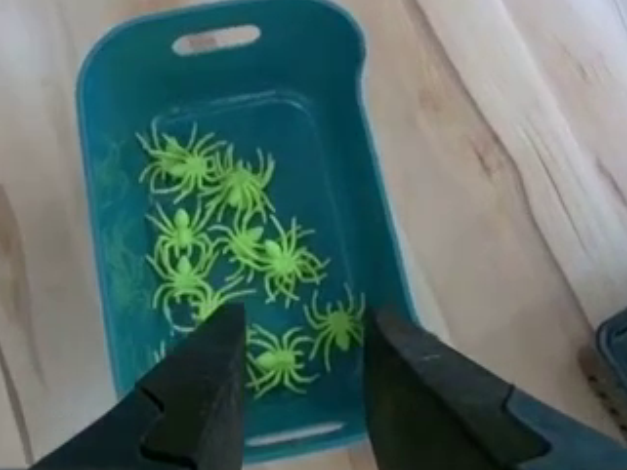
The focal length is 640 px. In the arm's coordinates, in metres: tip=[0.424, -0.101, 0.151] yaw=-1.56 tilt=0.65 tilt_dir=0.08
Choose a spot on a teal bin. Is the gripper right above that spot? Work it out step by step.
Teal bin: pixel (262, 90)
Where the gripper would land: (301, 386)
Error right in the image: about -0.016 m
Error up in the image: about 0.122 m
Image right, in the arm's axes = (cos(yaw), sin(yaw)) = (cos(-1.56), sin(-1.56)) = (0.011, -1.000)
Image up, in the arm's axes = (-sin(yaw), cos(yaw)) = (1.000, 0.011)
Move = error right * image right + error up * image up = -0.016 * (0.011, -1.000) + 0.122 * (1.000, 0.011) = (0.122, 0.017) m
Goal = tip + move = (0.424, -0.101) + (0.122, 0.017) = (0.546, -0.084) m
Length of the move = sqrt(0.122^2 + 0.017^2) = 0.123 m
Lined up (within 0.02 m)? 0.123 >= 0.02, so no
